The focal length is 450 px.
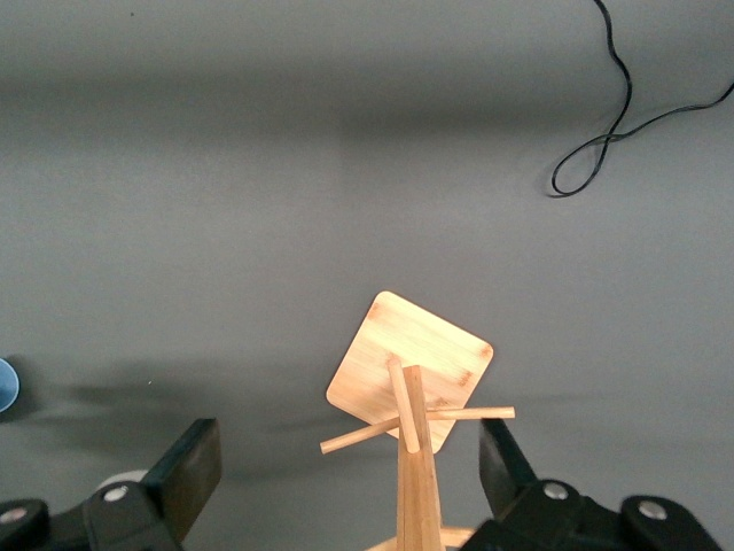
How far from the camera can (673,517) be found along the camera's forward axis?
9.3 cm

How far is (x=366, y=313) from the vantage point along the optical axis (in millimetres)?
567

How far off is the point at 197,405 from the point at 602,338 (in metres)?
0.532

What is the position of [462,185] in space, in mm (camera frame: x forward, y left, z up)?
(548, -114, 113)

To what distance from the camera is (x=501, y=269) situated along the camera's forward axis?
0.553 meters

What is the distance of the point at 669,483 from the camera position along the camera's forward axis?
0.563 m

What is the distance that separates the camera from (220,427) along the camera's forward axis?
1.938 feet

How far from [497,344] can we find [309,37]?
45.0 cm

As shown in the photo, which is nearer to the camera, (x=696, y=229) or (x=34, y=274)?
(x=696, y=229)

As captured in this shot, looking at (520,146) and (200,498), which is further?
(520,146)

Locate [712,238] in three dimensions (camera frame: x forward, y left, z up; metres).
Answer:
(0.536, -0.418, 0.048)

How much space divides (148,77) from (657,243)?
67.1cm

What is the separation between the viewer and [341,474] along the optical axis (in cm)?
58.7

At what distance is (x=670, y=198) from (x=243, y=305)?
0.548 meters

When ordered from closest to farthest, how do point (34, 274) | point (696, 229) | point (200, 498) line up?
point (200, 498)
point (696, 229)
point (34, 274)

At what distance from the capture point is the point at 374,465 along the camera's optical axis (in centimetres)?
58.3

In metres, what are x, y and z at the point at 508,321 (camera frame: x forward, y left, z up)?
(0.558, -0.174, -0.056)

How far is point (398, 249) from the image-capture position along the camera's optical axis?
559mm

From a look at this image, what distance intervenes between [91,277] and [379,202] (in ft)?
1.294

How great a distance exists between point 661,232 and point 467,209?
9.38 inches

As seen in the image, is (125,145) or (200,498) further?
(125,145)

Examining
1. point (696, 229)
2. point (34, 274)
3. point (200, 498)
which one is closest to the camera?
point (200, 498)

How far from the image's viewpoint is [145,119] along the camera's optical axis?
1.852 ft
